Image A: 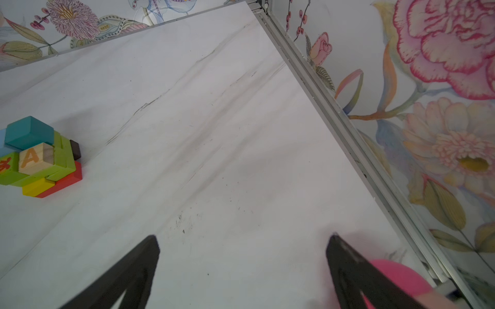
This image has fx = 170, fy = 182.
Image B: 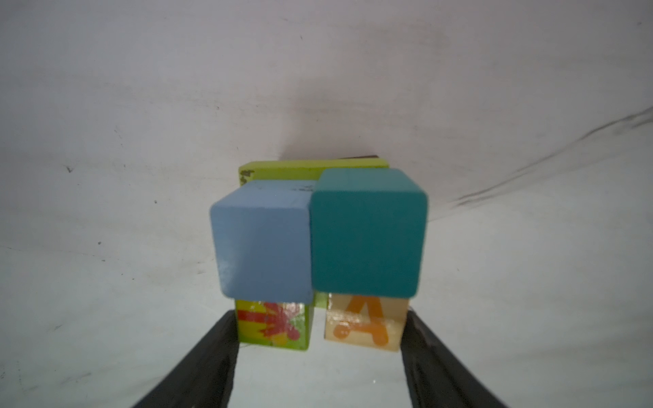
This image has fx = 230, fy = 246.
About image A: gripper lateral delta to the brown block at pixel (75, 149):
270 mm to the left.
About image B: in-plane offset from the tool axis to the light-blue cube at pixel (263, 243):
15 mm to the left, then 46 mm up.
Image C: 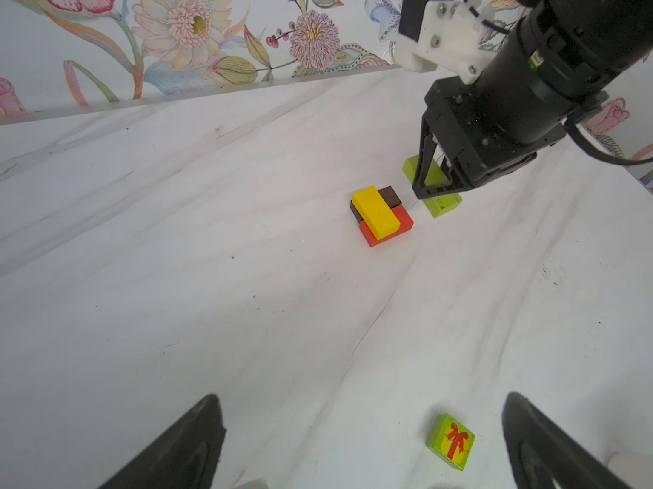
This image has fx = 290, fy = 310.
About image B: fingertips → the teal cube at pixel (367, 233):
55 mm.
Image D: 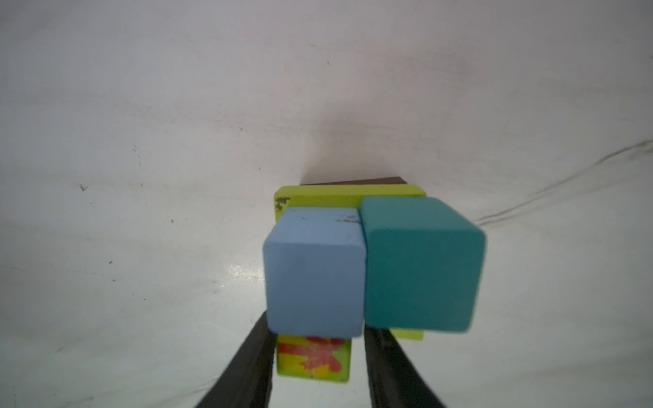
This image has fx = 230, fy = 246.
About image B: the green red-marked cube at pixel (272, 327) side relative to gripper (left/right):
Left.
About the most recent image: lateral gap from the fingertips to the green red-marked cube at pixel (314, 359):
1 mm to the left.
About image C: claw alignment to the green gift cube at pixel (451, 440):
76 mm to the right, then 158 mm down.
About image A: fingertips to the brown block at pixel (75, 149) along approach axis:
193 mm.
